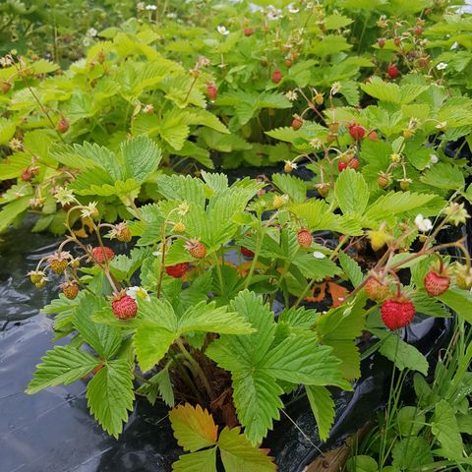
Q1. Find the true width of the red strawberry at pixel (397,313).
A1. 1.6 cm

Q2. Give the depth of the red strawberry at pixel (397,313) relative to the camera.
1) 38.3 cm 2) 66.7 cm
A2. 1) 38.3 cm

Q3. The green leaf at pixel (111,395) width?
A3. 2.5 cm

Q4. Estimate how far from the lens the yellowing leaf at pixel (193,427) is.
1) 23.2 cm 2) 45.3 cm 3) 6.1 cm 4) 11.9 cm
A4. 2) 45.3 cm

